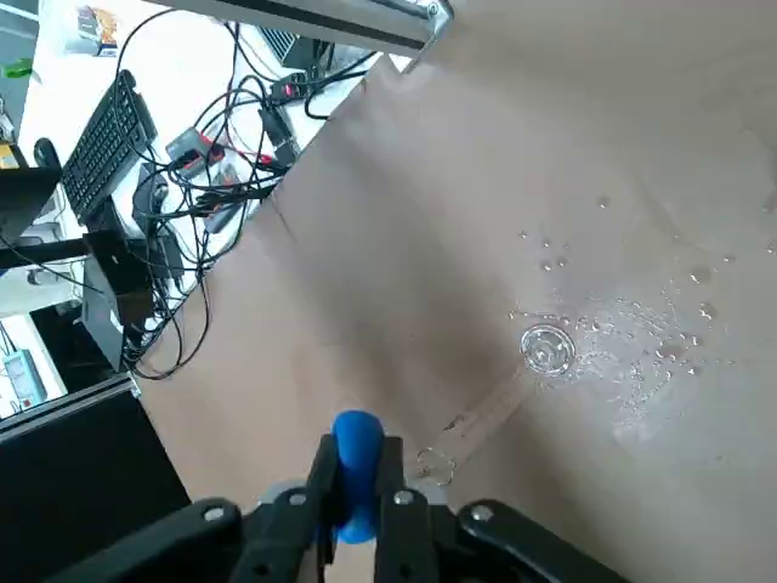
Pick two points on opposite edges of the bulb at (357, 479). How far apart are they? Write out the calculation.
Physical span ≈ 3.7 cm
Opposite edges: (357, 411), (357, 543)
Apparent span = 543 - 411 = 132 px
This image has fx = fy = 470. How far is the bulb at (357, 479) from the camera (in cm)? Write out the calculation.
Distance from the camera = focal length × physical span / apparent span = 470 × 3.7 / 132 = 13.2 cm
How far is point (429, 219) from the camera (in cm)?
56.4
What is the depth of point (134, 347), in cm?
111.9
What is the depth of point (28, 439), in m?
1.058
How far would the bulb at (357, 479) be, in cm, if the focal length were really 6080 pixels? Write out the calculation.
Distance from the camera = focal length × physical span / apparent span = 6080 × 3.7 / 132 = 170.4 cm
